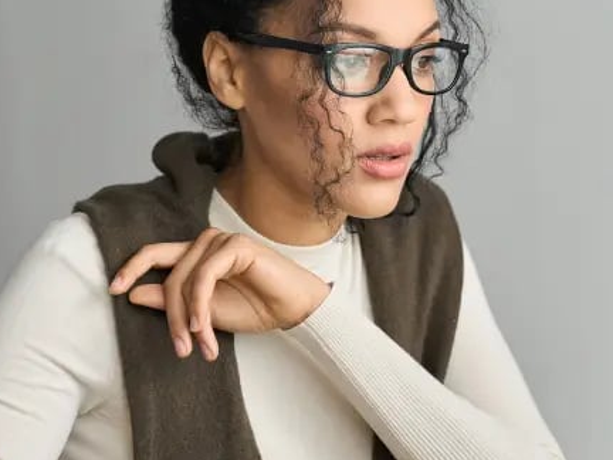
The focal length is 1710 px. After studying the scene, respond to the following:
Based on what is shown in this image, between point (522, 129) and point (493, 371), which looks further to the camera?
point (522, 129)

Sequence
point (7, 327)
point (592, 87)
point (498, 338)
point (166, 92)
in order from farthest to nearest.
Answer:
point (166, 92)
point (592, 87)
point (498, 338)
point (7, 327)

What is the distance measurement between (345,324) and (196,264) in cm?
15

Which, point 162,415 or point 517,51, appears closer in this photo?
point 162,415

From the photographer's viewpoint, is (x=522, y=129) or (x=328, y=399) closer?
(x=328, y=399)

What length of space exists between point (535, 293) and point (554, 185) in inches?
7.4

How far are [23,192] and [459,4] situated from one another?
2.18 metres

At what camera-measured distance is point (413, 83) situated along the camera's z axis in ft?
5.11

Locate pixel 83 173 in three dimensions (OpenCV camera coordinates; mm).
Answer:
(-475, -120, 3687)

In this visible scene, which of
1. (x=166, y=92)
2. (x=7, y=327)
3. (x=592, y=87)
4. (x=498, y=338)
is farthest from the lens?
(x=166, y=92)

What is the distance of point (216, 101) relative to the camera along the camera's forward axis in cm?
174

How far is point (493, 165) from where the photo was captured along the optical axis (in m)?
2.97

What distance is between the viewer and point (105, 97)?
11.9 feet

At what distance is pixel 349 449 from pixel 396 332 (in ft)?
0.44

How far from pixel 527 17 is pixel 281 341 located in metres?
1.38

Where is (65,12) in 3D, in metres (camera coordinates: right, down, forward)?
(-0.51, -0.47, 3.70)

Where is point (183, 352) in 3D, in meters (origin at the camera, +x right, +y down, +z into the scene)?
(-0.11, 0.11, 1.49)

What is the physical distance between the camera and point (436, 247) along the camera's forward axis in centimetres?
179

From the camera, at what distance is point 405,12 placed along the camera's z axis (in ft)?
5.20

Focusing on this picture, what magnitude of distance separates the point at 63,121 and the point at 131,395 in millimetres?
2251

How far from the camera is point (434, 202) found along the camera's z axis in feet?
6.01

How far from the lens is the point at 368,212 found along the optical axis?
5.22ft

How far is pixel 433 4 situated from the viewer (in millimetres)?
1612
